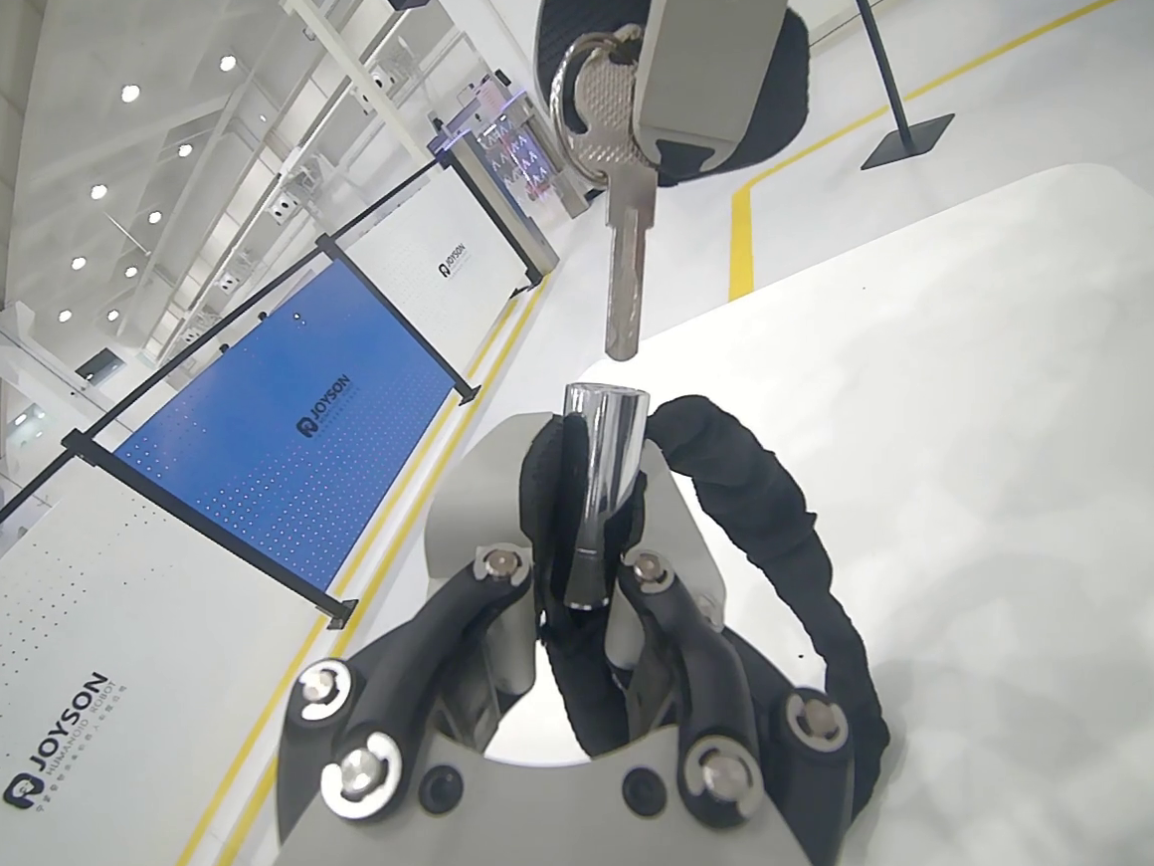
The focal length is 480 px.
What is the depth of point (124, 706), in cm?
153.4
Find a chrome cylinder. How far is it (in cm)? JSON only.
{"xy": [604, 481], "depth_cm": 10.7}
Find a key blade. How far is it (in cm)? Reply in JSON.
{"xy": [625, 271], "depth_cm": 9.8}
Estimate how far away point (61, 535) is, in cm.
149.0
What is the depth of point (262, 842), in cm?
137.4
